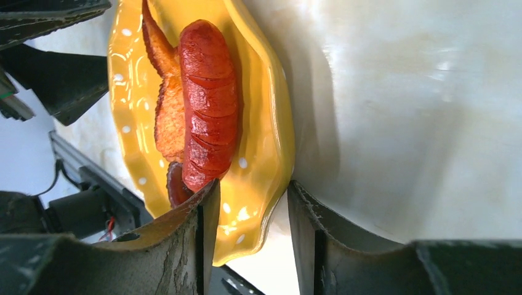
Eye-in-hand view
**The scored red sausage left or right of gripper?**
Left

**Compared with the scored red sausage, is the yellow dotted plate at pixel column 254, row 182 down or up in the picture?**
Down

